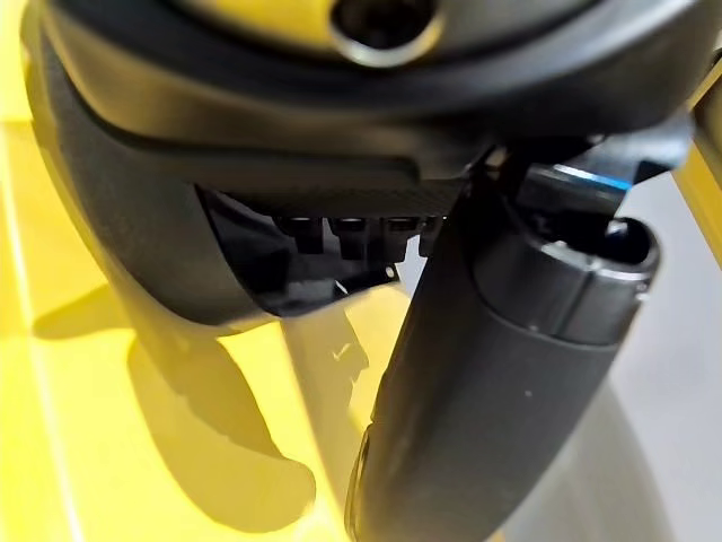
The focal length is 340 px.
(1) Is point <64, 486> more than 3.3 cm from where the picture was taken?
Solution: yes
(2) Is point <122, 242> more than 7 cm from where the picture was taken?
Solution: yes
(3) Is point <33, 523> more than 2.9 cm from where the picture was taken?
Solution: yes
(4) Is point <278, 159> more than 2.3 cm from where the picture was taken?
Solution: yes
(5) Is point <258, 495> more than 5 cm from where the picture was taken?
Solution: yes
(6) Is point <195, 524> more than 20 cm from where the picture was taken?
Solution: no
